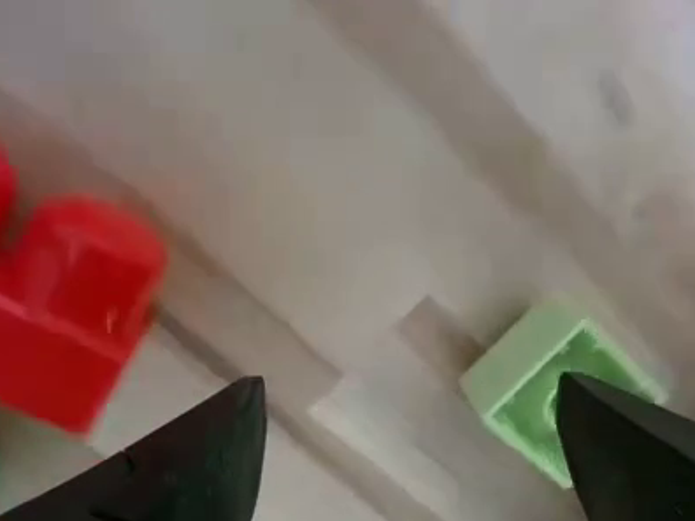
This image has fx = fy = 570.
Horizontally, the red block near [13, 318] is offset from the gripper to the left.
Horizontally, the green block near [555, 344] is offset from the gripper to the right.
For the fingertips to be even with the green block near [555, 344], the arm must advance 17 millimetres.
